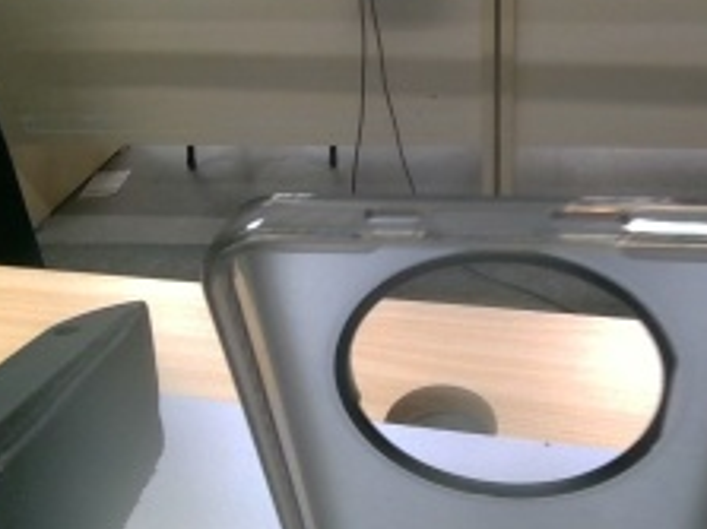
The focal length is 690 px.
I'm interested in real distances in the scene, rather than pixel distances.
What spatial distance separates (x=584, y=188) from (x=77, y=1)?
1196mm

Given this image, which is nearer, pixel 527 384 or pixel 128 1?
pixel 527 384

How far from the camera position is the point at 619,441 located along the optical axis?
0.894 feet

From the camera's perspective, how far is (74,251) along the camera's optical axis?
176.8 centimetres

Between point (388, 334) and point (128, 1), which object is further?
point (128, 1)

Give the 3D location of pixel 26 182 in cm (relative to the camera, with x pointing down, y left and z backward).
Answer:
(-20.7, 81.8, -183.2)

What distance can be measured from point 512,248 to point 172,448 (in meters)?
0.23

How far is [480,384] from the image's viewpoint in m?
0.31

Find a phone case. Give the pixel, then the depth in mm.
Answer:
[515, 441], 257 mm

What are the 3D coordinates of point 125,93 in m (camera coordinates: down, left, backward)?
(-0.362, 0.478, -1.522)

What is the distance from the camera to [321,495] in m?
0.12

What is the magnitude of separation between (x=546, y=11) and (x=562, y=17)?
0.03 m

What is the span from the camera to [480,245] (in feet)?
0.28

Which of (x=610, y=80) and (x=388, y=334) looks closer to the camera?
(x=388, y=334)

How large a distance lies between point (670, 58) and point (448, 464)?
3.912 feet

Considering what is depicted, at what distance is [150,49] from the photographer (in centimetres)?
144.4

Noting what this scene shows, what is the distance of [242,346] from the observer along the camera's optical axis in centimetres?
10.1

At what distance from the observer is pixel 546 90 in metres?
1.30
